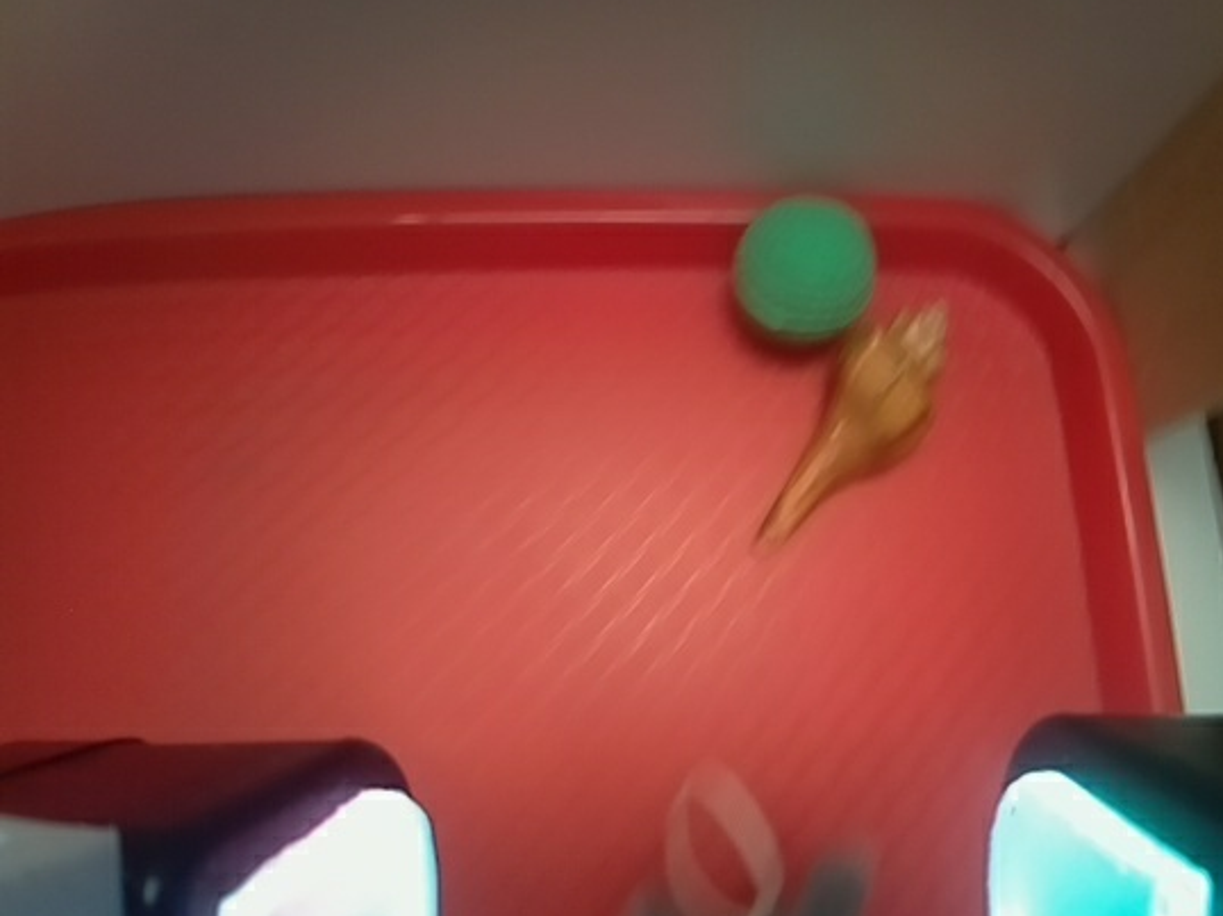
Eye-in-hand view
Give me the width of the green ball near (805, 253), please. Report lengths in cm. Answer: Around 3.8 cm, I'd say.
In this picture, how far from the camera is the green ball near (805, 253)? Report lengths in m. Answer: That's 0.199 m.
